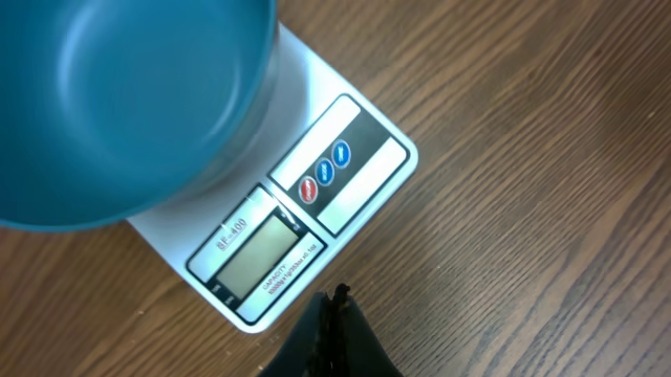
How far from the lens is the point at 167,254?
20.2cm

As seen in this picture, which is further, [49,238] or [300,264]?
[49,238]

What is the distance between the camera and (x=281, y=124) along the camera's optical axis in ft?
0.655

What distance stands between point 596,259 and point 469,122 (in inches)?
4.39

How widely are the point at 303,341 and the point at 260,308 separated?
0.483ft

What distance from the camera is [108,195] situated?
0.166m

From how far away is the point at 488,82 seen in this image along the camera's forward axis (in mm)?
214

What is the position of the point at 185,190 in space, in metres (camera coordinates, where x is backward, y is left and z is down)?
(-0.130, 0.058, 0.000)

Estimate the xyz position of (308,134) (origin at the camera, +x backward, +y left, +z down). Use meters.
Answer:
(-0.200, 0.016, -0.032)

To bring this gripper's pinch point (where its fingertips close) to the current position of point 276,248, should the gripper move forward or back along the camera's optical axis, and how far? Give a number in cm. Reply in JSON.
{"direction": "forward", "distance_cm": 10.5}

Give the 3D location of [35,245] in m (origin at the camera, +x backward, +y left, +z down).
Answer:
(-0.233, 0.209, 0.039)

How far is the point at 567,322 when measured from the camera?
0.201 metres

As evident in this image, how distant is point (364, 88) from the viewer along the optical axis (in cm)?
22.1

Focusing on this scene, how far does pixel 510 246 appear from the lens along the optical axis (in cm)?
20.6

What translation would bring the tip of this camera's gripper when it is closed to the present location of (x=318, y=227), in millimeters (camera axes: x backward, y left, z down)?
(-105, 10, -11)

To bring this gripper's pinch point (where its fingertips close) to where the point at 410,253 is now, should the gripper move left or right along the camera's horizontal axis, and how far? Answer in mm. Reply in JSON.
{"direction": "right", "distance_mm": 47}

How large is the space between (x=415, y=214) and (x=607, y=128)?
0.128 m

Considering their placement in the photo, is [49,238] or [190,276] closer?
[190,276]

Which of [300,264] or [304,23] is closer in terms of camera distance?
[300,264]

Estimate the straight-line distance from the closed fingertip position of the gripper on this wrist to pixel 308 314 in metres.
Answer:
0.019

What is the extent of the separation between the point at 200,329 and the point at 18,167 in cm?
13.3

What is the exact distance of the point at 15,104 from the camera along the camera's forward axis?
17.3 centimetres

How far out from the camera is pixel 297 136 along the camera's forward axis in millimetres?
200

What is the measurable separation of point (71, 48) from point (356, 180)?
7.04 inches

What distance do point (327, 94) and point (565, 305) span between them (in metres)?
0.189
